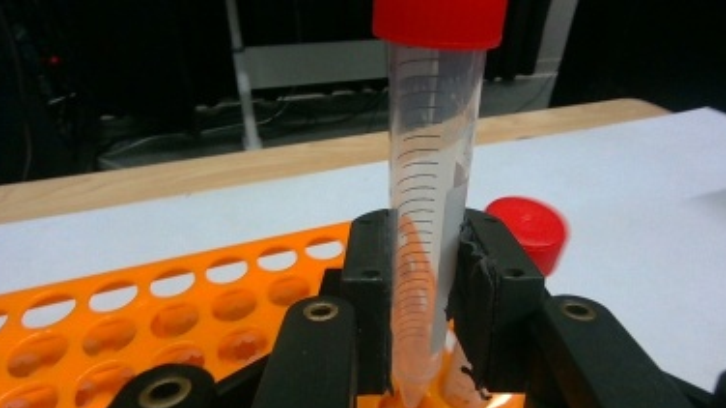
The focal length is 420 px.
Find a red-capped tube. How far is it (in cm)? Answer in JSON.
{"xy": [445, 24], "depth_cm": 5.8}
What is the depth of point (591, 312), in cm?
6.9
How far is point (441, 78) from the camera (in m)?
0.061
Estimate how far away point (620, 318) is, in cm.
23.8
